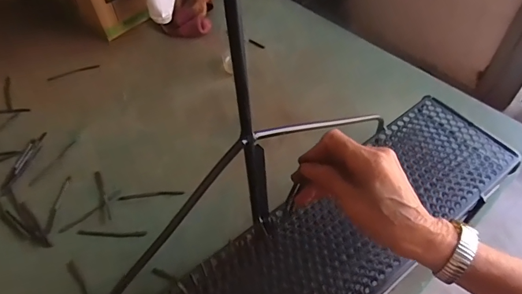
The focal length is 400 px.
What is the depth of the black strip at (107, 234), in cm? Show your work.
Endpoints: (76, 233), (146, 234)
Real size ≈ 9.8 cm
Apparent size = √((146 - 76)² + (234 - 233)²) = 70 px
Distance = focal length · real size / apparent size = 400 · 9.8 / 70 = 56.0 cm
